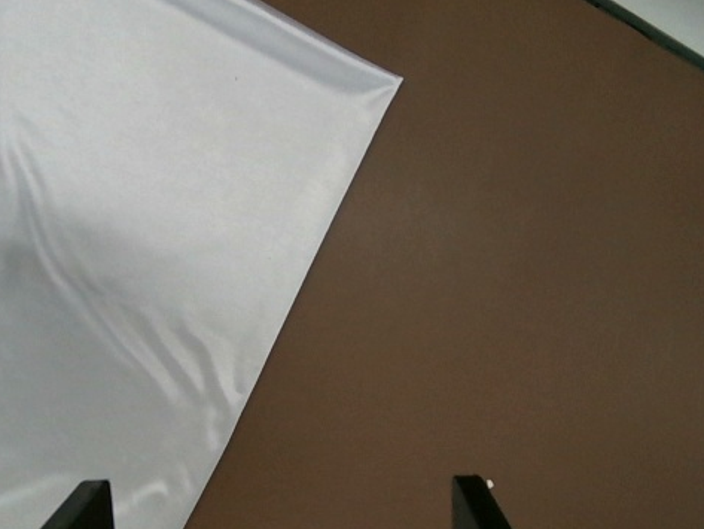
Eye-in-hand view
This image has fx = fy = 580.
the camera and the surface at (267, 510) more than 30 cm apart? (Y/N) Y
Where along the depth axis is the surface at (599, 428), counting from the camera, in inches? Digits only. 27.0
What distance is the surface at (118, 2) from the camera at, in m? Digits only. 0.540
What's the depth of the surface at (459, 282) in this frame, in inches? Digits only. 25.0
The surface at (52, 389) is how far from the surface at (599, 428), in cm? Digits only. 60.9
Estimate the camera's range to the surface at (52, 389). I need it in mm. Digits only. 564
